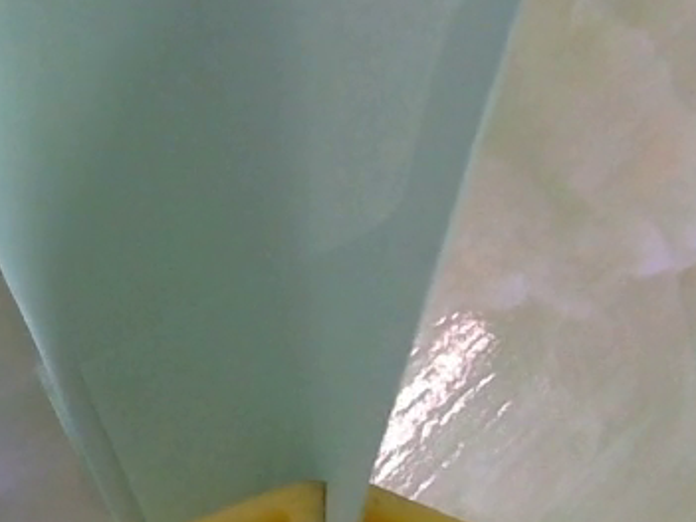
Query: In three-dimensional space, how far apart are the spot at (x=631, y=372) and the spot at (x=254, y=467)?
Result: 5.8cm
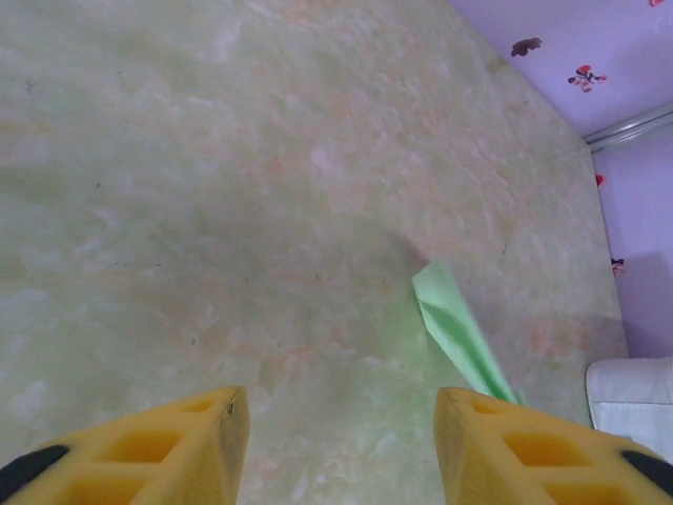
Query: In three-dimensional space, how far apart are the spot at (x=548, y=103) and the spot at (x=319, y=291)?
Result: 64.1cm
